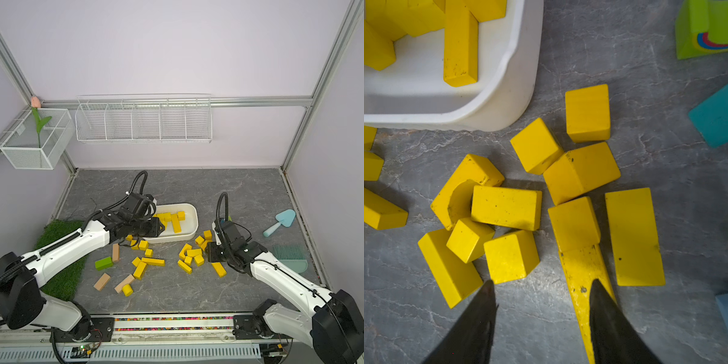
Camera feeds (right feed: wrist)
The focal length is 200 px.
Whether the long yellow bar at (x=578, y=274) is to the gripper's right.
Yes
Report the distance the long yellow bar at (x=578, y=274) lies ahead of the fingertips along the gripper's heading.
About 4.2 cm, forward only.
